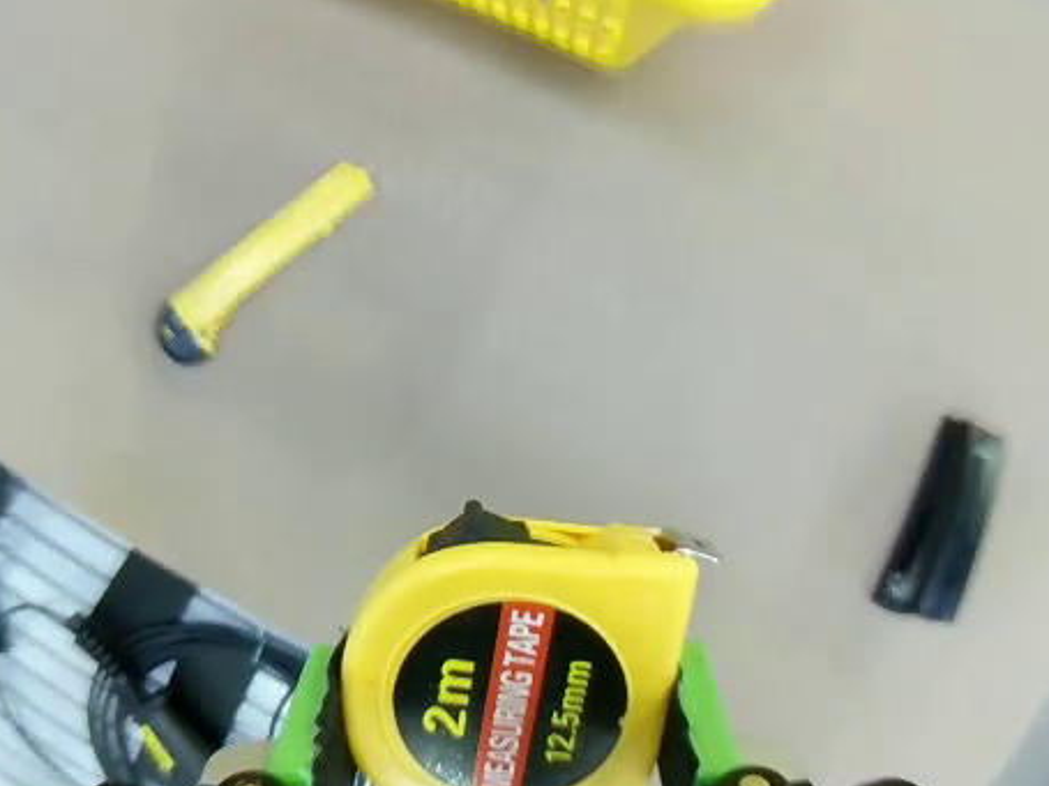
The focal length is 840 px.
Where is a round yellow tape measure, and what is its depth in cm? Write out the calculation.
Location: (517, 678)
Edge pixels: (348, 635), (666, 703)
Apparent size = √((666 − 348)² + (703 − 635)²) = 325 px
Actual size ≈ 5.3 cm
Distance from the camera = focal length × actual size / apparent size = 840 × 5.3 / 325 = 13.7 cm
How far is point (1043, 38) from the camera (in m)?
0.427
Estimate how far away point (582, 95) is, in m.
0.435
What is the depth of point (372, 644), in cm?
12.8
